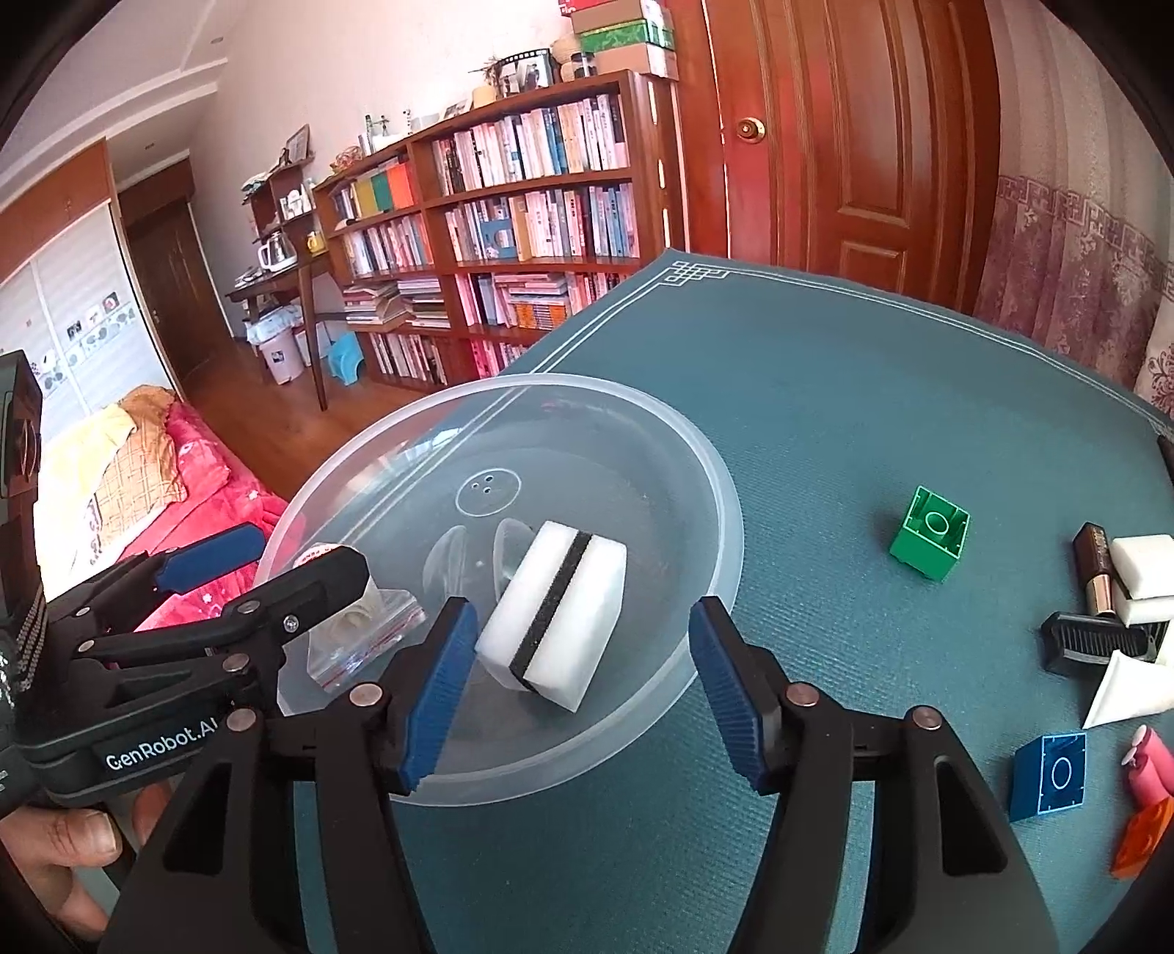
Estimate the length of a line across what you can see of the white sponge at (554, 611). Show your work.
Physical span ≈ 3.8 cm
Edge pixels: (505, 590), (610, 635)
Apparent span = √((610 − 505)² + (635 − 590)²) = 114 px
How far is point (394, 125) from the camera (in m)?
1.244
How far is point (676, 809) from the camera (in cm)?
11.9
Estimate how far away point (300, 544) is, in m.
0.209
